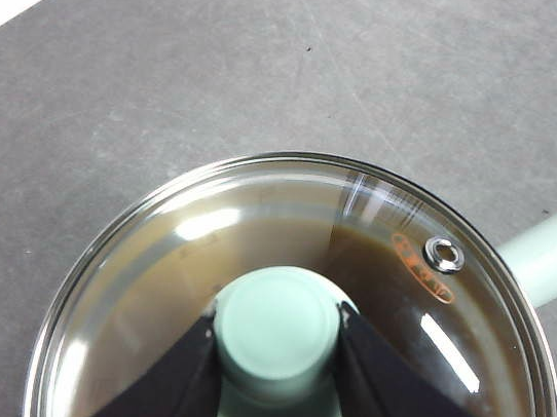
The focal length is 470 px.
In this photo, of the spot at pixel column 457, row 53 and the lid at pixel column 394, row 270, the one closer to the camera is the lid at pixel column 394, row 270.
The extra depth of the spot at pixel column 88, row 20 over the spot at pixel column 34, row 405 is 336 mm.
From the lens, the spot at pixel column 452, row 128 is about 386 mm away.
